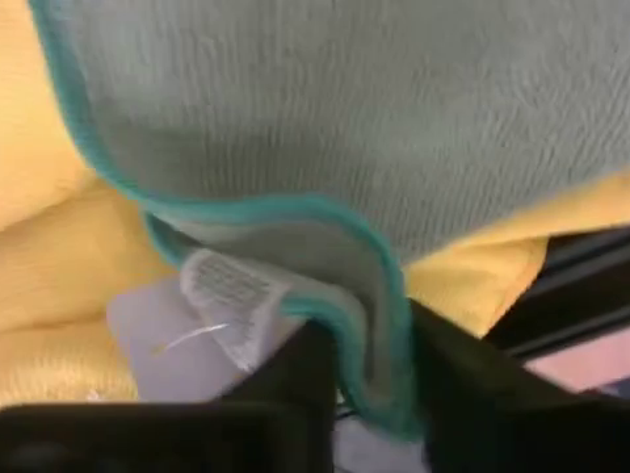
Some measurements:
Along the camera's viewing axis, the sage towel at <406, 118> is 0.08 m out.
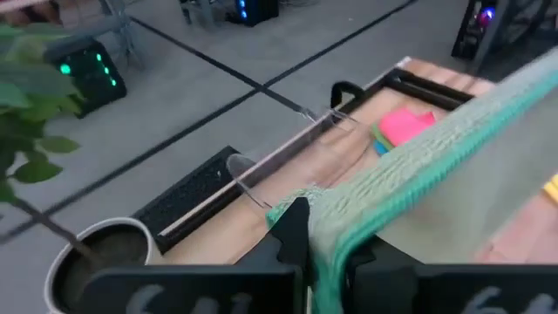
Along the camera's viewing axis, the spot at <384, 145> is 0.63 m out.
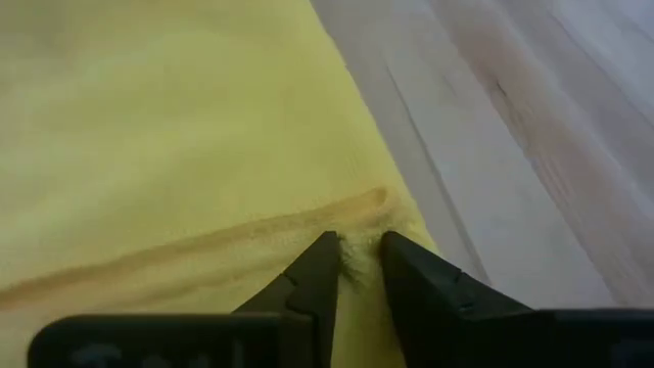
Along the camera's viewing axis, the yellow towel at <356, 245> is 0.11 m out.
